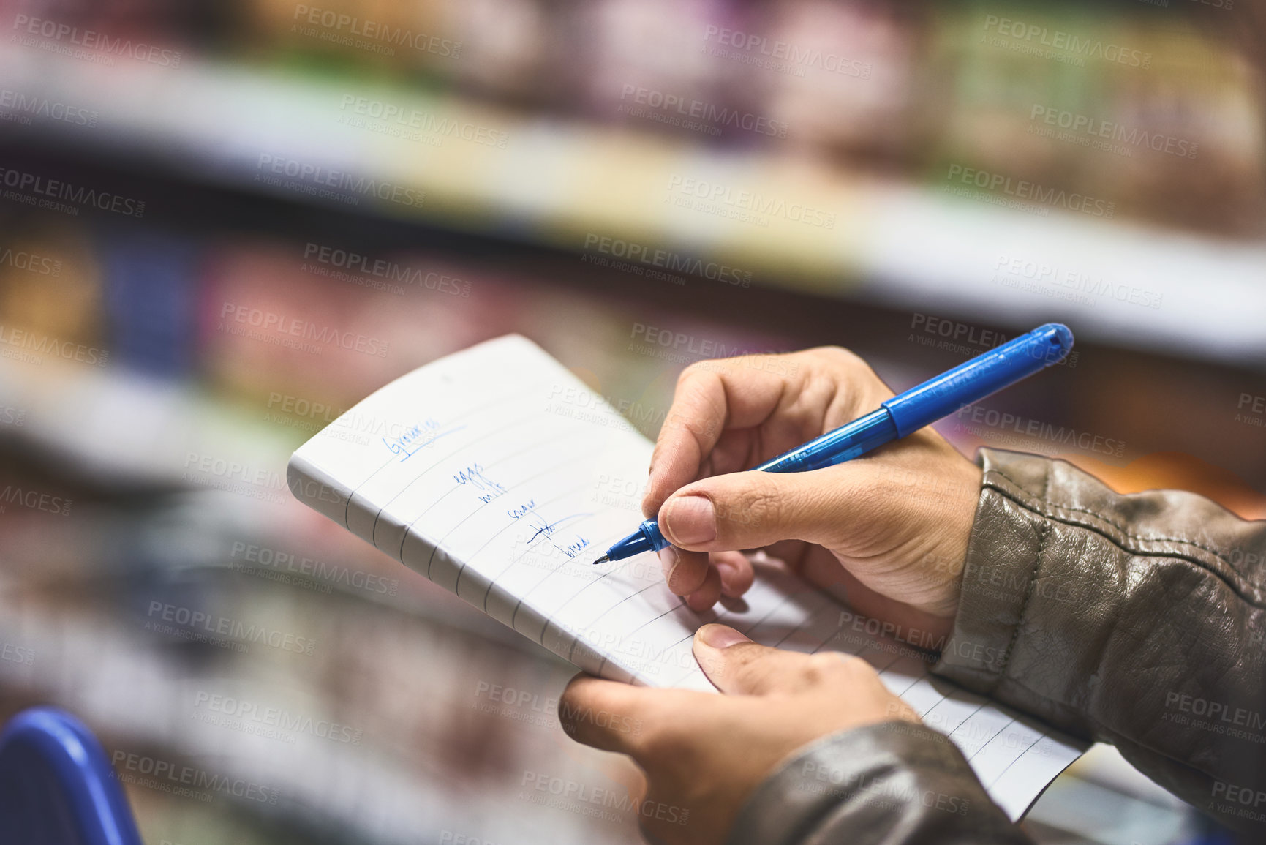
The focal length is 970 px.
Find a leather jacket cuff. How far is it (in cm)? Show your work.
Location: (1021, 598)
Opposite edges: (1003, 451), (1033, 712)
Span in pixels = sqrt((1033 - 1003)^2 + (712 - 451)^2) = 263 px
Real span: about 6.8 cm
Depth = focal length * real span / span in pixels = 970 * 6.8 / 263 = 25.1 cm
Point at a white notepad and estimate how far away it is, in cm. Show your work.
Location: (559, 505)
Opposite edges: (344, 417), (1054, 772)
Span in pixels = sqrt((1054 - 344)^2 + (772 - 417)^2) = 794 px
Real span: about 20.4 cm
Depth = focal length * real span / span in pixels = 970 * 20.4 / 794 = 24.9 cm
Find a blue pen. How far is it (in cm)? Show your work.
Location: (898, 415)
Opposite edges: (597, 559), (1068, 335)
Span in pixels = sqrt((1068 - 597)^2 + (559 - 335)^2) = 522 px
Real span: about 14.0 cm
Depth = focal length * real span / span in pixels = 970 * 14.0 / 522 = 26.0 cm
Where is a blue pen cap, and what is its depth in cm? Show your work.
Location: (980, 377)
Opposite edges: (893, 420), (1071, 332)
Span in pixels = sqrt((1071 - 893)^2 + (420 - 332)^2) = 199 px
Real span: about 5.4 cm
Depth = focal length * real span / span in pixels = 970 * 5.4 / 199 = 26.3 cm
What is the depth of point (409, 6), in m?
0.371
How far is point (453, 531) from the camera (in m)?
0.238
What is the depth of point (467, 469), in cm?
25.5
